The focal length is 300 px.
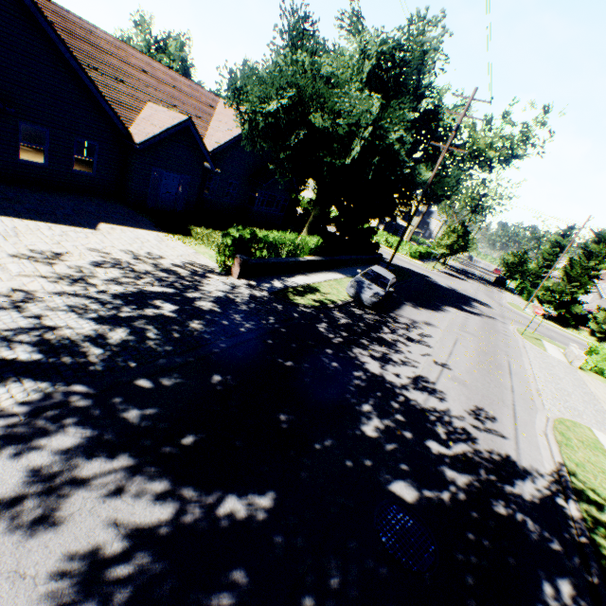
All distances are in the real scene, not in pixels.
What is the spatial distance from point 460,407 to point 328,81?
1969cm

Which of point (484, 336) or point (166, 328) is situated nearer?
point (166, 328)

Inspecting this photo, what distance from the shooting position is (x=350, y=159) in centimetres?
1666

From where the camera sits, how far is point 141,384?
5973 millimetres

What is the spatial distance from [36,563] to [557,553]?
8.68 metres

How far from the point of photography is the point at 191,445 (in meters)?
5.21

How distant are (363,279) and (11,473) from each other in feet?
46.8

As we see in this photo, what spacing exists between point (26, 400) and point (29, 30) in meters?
15.0

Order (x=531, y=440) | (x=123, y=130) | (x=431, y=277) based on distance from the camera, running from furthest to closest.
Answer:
(x=431, y=277) > (x=123, y=130) > (x=531, y=440)

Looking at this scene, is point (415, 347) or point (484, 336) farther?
point (484, 336)

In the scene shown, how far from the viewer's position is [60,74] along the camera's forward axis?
12.8 meters

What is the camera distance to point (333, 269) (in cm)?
2008

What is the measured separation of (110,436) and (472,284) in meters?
45.5

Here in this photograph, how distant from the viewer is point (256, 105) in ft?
52.5

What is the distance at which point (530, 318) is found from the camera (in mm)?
33031

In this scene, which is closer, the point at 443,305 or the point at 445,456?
the point at 445,456

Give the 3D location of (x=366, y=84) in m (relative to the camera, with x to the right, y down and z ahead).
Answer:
(3.54, -12.10, 16.80)

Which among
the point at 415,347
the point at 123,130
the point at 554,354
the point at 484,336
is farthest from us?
the point at 554,354

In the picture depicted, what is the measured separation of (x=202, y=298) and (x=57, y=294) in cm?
371

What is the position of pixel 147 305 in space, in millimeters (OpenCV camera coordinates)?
(-4361, 66, 8484)

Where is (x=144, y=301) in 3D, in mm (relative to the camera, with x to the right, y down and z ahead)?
(-4515, -40, 8625)

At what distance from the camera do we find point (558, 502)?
7430 mm

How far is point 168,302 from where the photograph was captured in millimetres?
9016
